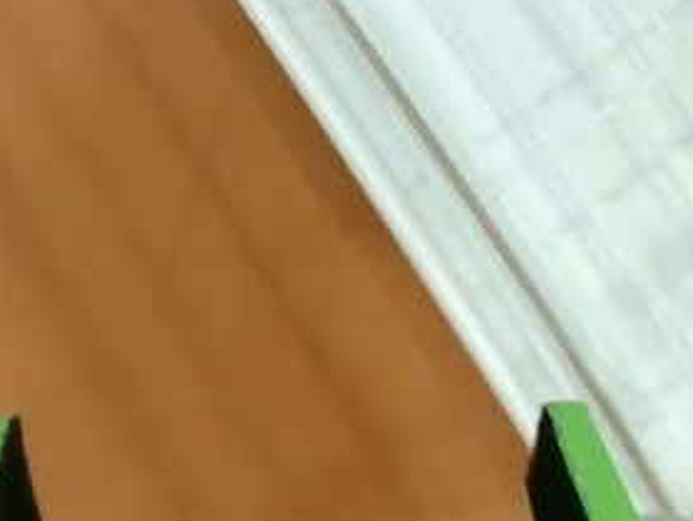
<question>How far into the scene is point <306, 470>, counting from the camera? Answer in cm. Number only.</question>
<answer>29.2</answer>
<question>I want to know how far point <413, 244> is from the camera. Answer in cm. Number only.</question>
<answer>27.9</answer>
<question>Range to point <147, 405>? Answer in cm. Number only.</question>
<answer>29.2</answer>
<question>dist point <80, 189> to point <413, 244>? Answer in cm. Number only.</question>
<answer>11.2</answer>
<question>How far into the scene is point <473, 3>, counting from the camera? Answer in cm. Number only.</question>
<answer>28.9</answer>
<question>Using depth, how far is point <473, 3> from point <495, 150>? Answer in cm. Number only.</question>
<answer>5.0</answer>
